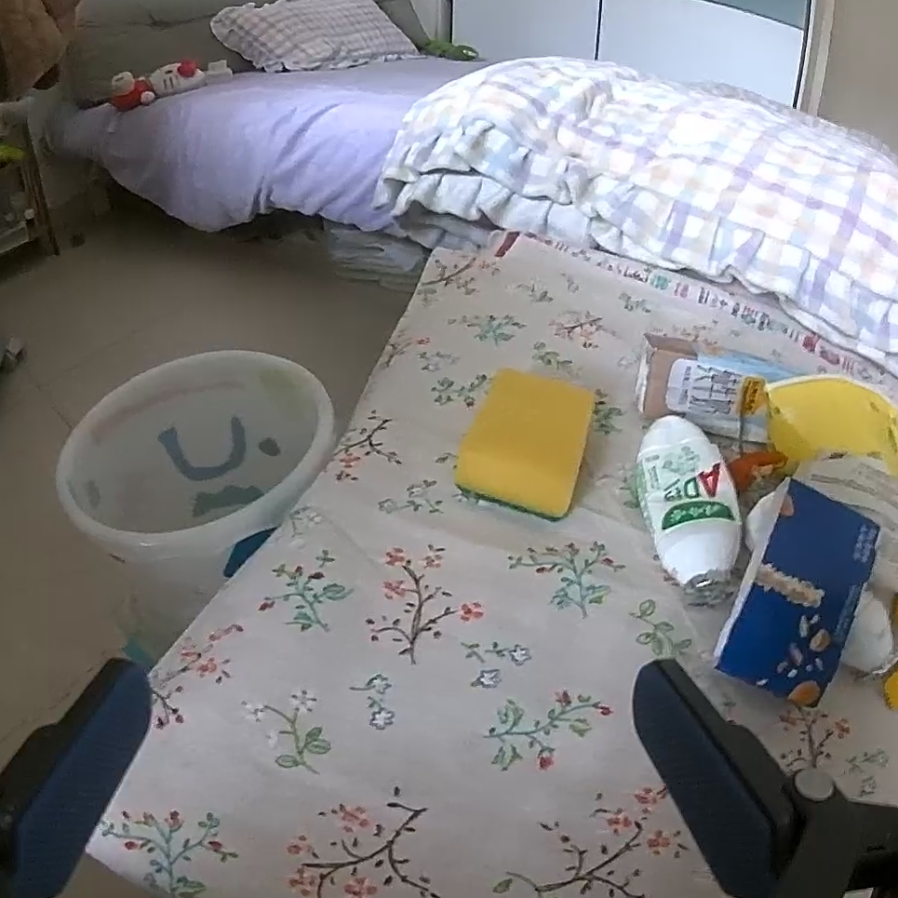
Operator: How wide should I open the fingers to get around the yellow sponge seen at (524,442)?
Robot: approx. 0.058 m
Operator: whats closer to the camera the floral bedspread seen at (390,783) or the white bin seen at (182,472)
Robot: the floral bedspread
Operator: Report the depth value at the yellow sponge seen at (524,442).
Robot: approx. 0.279 m
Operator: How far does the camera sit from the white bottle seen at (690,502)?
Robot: approx. 0.263 m
